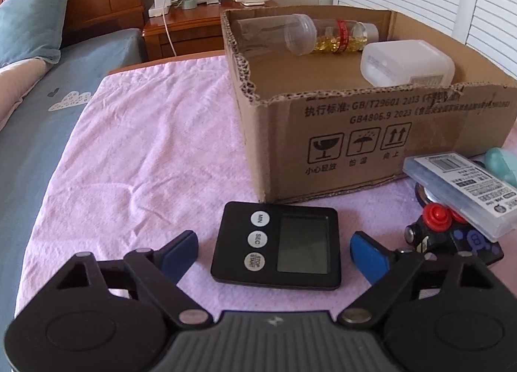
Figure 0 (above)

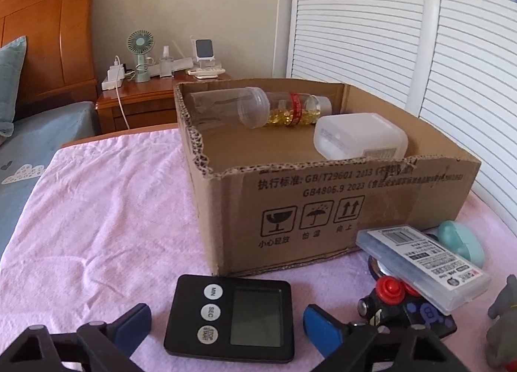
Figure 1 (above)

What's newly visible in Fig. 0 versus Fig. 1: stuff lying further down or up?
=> down
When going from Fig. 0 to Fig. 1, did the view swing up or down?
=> up
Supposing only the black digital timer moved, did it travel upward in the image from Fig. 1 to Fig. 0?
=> yes
